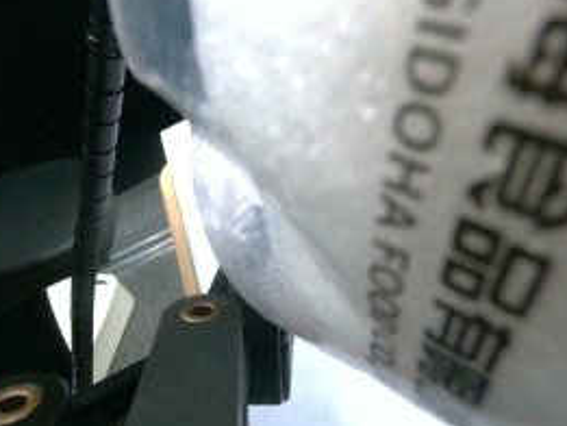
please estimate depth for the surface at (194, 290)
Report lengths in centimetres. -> 28.0
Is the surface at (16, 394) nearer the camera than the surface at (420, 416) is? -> yes
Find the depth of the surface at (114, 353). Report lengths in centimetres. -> 113.3
